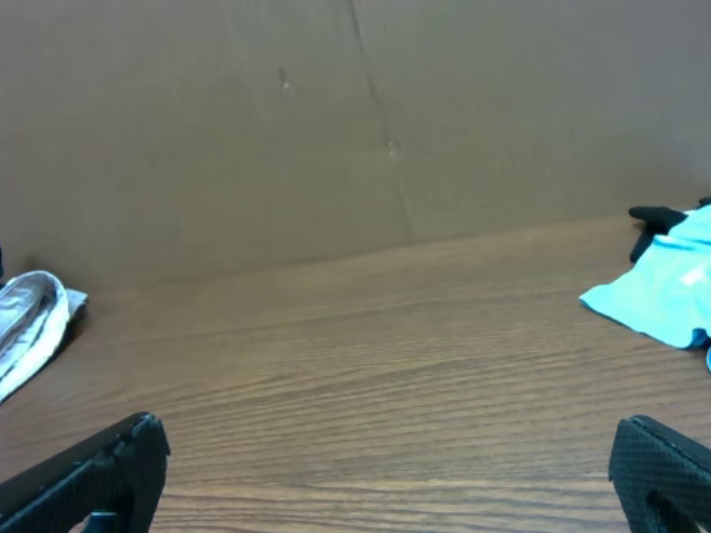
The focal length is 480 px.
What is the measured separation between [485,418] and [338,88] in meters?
0.409

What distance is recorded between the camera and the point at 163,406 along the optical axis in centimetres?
46.5

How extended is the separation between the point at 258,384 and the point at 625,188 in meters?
0.472

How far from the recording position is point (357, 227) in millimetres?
646

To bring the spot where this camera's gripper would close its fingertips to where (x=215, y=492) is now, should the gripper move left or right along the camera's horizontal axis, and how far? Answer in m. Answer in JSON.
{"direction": "left", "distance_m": 0.106}

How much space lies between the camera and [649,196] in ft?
1.810

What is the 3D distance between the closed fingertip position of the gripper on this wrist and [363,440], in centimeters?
27.8

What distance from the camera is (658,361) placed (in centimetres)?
34.3

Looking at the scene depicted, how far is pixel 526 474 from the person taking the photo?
0.292m

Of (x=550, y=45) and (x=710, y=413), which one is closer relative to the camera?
(x=710, y=413)

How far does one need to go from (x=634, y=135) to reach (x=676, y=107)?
0.162ft

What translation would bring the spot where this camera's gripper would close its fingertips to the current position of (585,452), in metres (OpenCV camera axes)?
(0.139, 0.083, 0.198)

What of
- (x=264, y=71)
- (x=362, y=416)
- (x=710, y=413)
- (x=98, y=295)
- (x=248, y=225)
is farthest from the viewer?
(x=98, y=295)

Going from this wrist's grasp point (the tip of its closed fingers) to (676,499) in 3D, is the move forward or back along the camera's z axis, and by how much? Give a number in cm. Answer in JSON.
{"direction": "back", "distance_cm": 2.3}

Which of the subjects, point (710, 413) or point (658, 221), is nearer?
point (710, 413)

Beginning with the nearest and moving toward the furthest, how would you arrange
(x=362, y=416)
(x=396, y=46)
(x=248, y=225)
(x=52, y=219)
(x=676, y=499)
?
(x=676, y=499) → (x=362, y=416) → (x=396, y=46) → (x=248, y=225) → (x=52, y=219)

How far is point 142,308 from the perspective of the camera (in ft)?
2.304

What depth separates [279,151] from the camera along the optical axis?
2.028 ft

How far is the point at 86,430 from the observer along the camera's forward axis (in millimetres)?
464

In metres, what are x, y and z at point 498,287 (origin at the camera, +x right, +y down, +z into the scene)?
(0.151, 0.023, 0.498)

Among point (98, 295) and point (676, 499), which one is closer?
point (676, 499)

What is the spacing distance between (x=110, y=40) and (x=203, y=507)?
53.9 centimetres

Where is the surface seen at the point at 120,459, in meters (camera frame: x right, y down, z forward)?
(-0.039, 0.032, 0.083)

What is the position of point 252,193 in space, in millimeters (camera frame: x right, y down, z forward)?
(-136, -98, 652)

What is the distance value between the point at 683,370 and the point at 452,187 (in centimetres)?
34.0

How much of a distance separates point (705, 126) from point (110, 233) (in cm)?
78.9

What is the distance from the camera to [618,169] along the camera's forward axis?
0.546 metres
